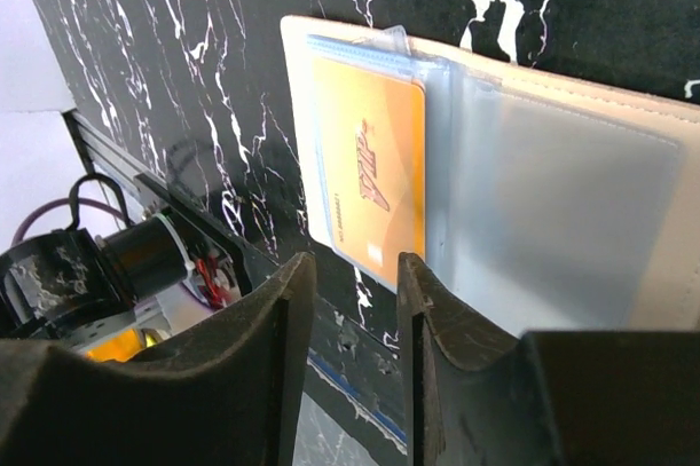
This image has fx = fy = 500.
the orange-tan credit card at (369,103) forward offset from the jaw tips along the tool axis:
0.05m
